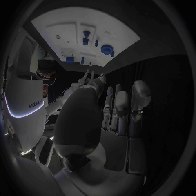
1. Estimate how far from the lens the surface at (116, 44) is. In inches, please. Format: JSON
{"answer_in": 7.7}
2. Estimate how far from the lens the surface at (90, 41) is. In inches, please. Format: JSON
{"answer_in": 7.4}
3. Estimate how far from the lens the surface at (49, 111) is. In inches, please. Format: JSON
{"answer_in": 16.7}
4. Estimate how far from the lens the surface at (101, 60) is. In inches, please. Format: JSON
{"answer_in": 14.8}
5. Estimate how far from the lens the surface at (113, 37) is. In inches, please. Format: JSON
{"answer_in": 6.4}
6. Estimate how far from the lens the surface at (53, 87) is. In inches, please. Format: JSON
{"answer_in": 45.0}
